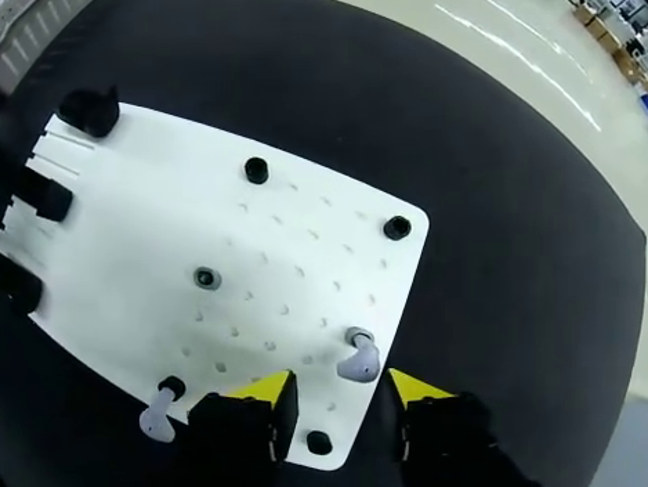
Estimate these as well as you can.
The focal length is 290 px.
Is the gap between the camera and the spot at [230, 417] smaller than 110 mm? yes
Tell me which of the spot at [310, 141] and the spot at [460, 62] sits nearer to the lens. spot at [310, 141]
Need depth of the spot at [448, 329] from the camera. (in mm) Just the number. 158
What is the depth value of the spot at [556, 442]? (in mm) Just the number. 153
What's nearer the camera in this picture, the spot at [516, 379] or the spot at [560, 181]? spot at [516, 379]
